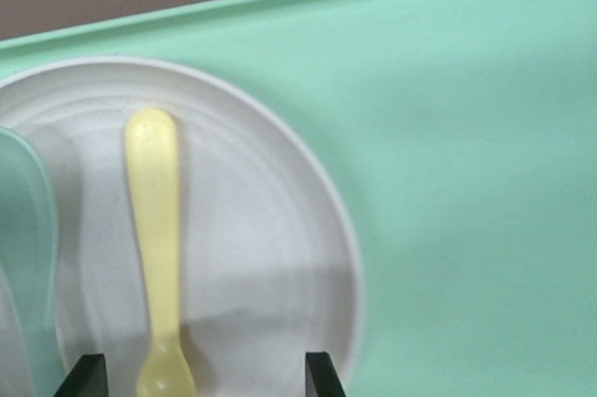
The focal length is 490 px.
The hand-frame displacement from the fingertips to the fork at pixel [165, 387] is 20 millimetres left, 30 millimetres down and 45 millimetres forward.
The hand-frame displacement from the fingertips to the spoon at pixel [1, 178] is 90 millimetres left, 61 millimetres up and 54 millimetres forward.
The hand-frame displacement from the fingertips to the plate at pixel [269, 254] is 26 millimetres right, 26 millimetres up and 60 millimetres forward.
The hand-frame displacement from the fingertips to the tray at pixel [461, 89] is 109 millimetres right, 99 millimetres up and 61 millimetres forward.
